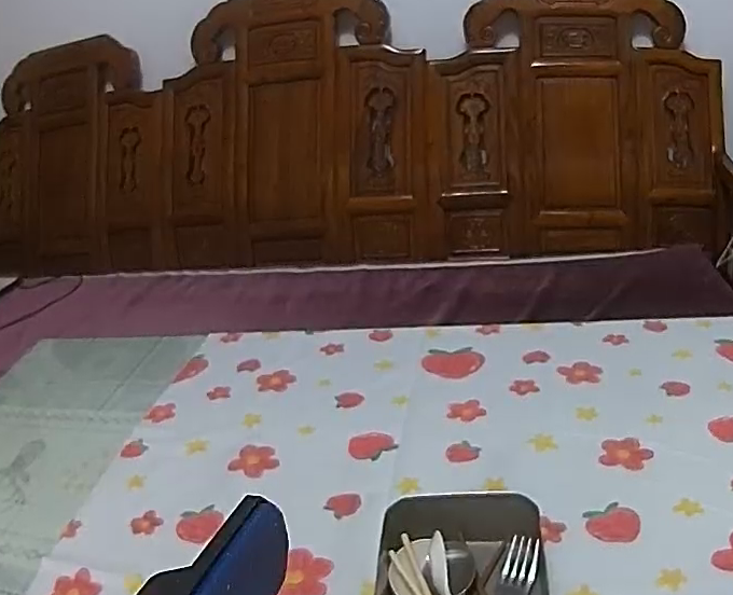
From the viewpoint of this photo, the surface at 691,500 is 0.528 metres away.
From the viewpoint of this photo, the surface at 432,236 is 1.549 metres away.
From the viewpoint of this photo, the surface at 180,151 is 1.677 metres away.
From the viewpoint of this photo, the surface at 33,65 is 1.739 metres away.
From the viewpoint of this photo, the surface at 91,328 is 1.395 metres away.
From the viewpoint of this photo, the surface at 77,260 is 1.785 metres away.
